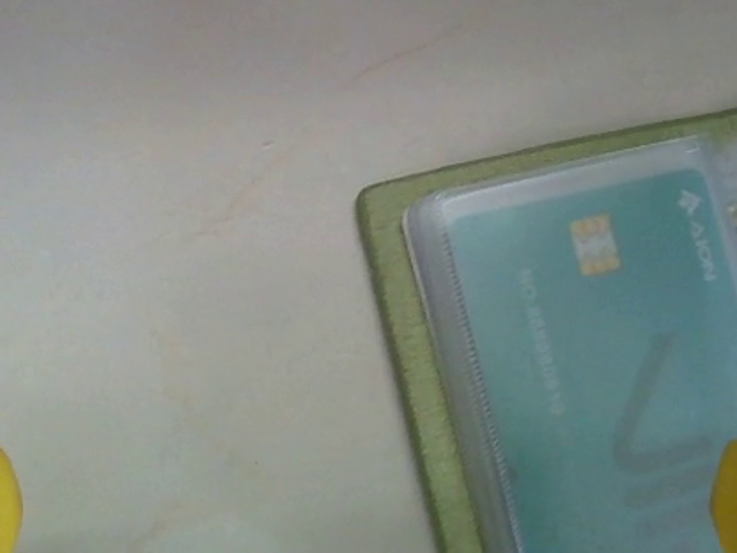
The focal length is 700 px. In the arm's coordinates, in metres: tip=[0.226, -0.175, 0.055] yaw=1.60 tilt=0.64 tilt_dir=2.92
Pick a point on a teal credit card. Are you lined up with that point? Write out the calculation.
Teal credit card: at (620, 353)
Going straight down, the gripper lands at: (324, 436)
Offset right in the image ≈ 0.054 m
Offset up in the image ≈ 0.014 m
Image right, in the arm's axes = (cos(yaw), sin(yaw)) = (cos(1.60), sin(1.60)) = (-0.029, 1.000)
Image up, in the arm's axes = (-sin(yaw), cos(yaw)) = (-1.000, -0.029)
Move = offset right × image right + offset up × image up = 0.054 × (-0.029, 1.000) + 0.014 × (-1.000, -0.029) = (-0.016, 0.054) m
Target = tip + move = (0.226, -0.175) + (-0.016, 0.054) = (0.210, -0.121) m
Distance to move = √((-0.016)² + 0.054²) = 0.056 m
Lined up (within 0.02 m)? 0.056 ≥ 0.02, so no
